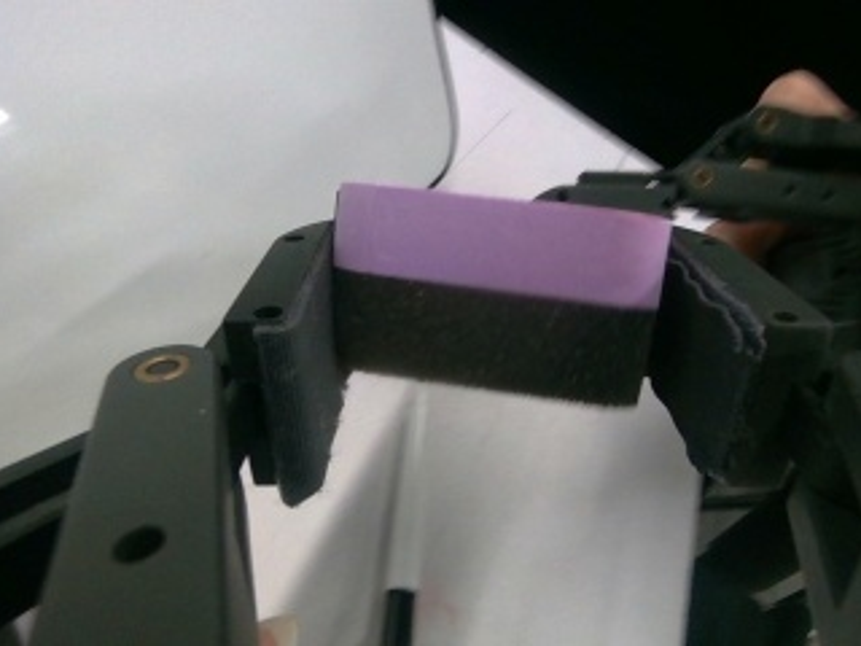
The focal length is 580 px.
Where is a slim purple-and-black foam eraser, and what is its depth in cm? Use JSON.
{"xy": [499, 289], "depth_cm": 9.9}
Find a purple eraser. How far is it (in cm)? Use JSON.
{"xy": [547, 248], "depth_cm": 9.8}
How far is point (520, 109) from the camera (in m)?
0.449
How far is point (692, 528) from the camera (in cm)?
27.6
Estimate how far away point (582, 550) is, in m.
0.240
